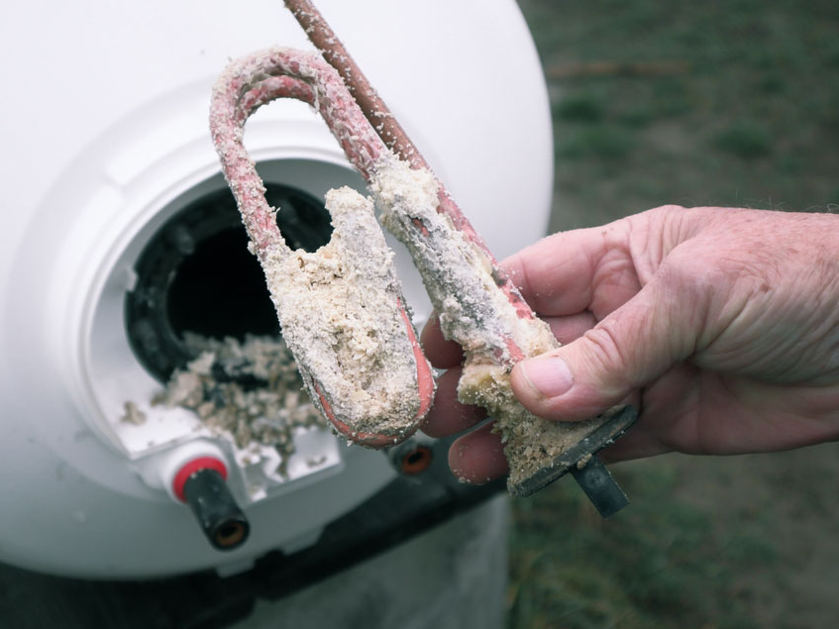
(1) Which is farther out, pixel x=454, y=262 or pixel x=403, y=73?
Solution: pixel x=403, y=73
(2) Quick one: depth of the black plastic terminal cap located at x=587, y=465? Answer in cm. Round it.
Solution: 34 cm
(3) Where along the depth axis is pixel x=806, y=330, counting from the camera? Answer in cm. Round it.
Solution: 37 cm
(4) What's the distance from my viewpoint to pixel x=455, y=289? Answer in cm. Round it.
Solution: 35 cm
